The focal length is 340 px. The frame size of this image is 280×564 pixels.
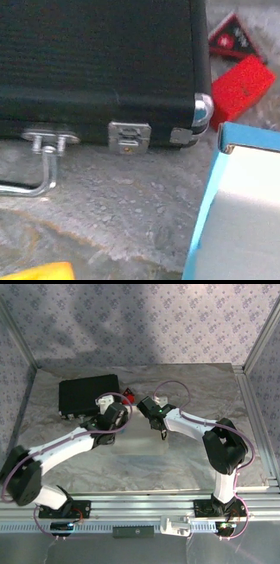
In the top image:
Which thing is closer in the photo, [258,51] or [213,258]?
[213,258]

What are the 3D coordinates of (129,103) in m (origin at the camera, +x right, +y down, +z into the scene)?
(-0.006, -0.022, 0.207)

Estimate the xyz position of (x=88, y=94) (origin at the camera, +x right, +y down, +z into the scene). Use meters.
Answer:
(-0.030, -0.027, 0.208)

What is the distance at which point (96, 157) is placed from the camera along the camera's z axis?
258 millimetres

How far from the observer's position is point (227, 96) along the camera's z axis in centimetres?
25.5

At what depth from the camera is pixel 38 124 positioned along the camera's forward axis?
0.221m

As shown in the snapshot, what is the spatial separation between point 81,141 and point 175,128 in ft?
0.216

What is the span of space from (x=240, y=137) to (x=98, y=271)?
143 mm

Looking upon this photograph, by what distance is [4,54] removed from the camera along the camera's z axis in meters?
0.215

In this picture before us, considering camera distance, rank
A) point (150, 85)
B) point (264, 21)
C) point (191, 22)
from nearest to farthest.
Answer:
point (150, 85) < point (191, 22) < point (264, 21)

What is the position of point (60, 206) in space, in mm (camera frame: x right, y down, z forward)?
(-54, 46, 241)

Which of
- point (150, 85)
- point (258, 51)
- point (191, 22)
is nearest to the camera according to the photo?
point (150, 85)

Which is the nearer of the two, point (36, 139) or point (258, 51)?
point (36, 139)

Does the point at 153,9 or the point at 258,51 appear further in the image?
the point at 258,51

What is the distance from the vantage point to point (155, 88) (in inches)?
8.30

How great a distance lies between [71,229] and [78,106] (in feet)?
0.281

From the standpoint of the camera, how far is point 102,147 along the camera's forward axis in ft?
0.858

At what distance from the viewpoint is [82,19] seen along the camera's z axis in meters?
0.230

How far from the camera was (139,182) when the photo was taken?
25.2 cm

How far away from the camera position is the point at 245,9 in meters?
0.340

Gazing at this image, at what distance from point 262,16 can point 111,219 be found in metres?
0.252

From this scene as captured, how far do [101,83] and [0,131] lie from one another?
7.5 cm

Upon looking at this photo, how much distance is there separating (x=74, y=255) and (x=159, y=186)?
7.5cm
